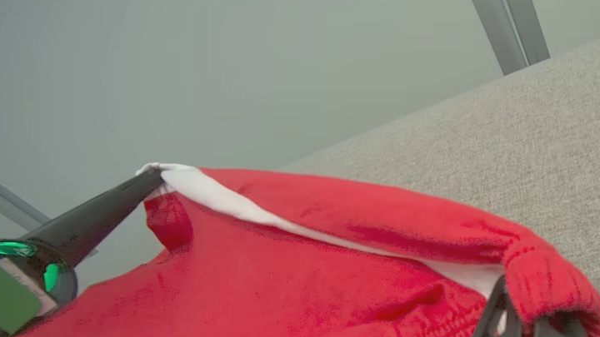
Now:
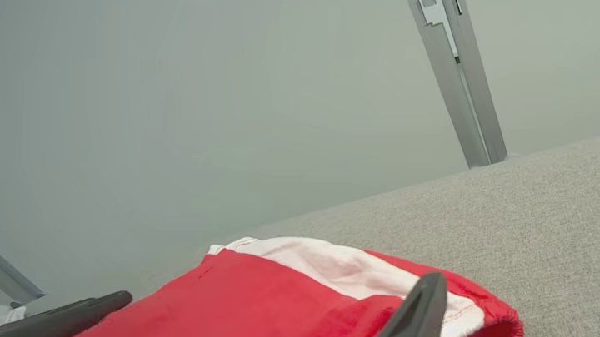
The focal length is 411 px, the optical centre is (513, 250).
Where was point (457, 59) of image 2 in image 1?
out of view
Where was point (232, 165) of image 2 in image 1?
[249, 104]
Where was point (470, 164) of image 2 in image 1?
[507, 76]
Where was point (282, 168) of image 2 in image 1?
[301, 103]
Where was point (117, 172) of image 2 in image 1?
[138, 125]
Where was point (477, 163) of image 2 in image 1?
[515, 74]
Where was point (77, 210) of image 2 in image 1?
[111, 169]
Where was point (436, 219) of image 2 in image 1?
[465, 137]
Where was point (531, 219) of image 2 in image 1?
[596, 124]
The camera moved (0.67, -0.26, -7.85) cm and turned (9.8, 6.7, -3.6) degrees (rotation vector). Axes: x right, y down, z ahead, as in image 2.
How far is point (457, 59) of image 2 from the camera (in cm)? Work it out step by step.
Same point in image 1: out of view, so can't triangulate
Estimated depth ≈ 61.9 cm
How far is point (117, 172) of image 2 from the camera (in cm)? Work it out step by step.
Same point in image 1: (138, 125)
Lens distortion: too large to triangulate
Estimated depth ≈ 67.1 cm
